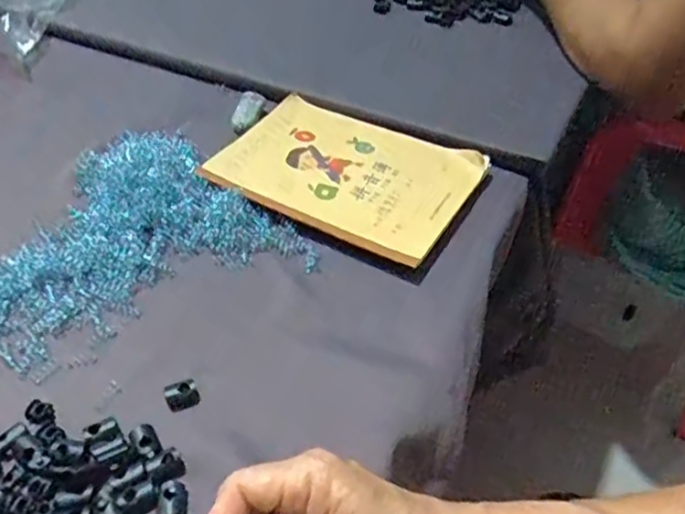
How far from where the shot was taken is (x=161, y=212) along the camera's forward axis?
50.5 centimetres

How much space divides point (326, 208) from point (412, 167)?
89mm

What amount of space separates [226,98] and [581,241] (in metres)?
0.456

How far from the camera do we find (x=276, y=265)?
483 mm

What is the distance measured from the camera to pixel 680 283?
771 millimetres

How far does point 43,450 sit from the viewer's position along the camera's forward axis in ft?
1.214

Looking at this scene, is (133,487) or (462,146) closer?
(133,487)

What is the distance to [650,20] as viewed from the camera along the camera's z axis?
1.978 feet

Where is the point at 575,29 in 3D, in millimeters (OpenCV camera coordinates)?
(253, -246, 682)

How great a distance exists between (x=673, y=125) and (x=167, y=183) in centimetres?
48.0

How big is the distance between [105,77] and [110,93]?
23 millimetres

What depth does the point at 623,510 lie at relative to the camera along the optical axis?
0.314 m

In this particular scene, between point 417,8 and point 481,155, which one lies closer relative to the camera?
point 481,155

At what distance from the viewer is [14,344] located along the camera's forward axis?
0.432 m

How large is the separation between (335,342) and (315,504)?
0.152 metres

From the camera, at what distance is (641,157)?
66.7cm

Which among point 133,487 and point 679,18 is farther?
point 679,18

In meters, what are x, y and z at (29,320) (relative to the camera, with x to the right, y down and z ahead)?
(-0.221, 0.045, 0.444)

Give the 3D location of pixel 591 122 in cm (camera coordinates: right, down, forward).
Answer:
(25.7, -13.9, 65.0)

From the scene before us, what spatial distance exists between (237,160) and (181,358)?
0.640 ft

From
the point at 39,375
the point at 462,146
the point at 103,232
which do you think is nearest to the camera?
the point at 39,375

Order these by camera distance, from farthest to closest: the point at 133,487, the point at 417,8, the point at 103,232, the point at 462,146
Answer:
the point at 417,8 → the point at 462,146 → the point at 103,232 → the point at 133,487

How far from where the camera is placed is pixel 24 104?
676 mm
